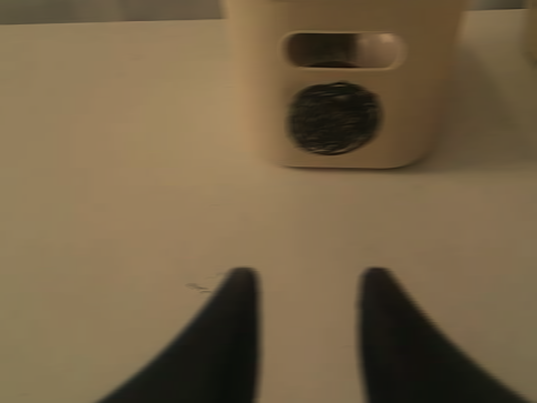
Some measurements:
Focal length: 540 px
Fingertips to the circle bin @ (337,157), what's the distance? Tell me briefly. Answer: My estimate: 287mm.
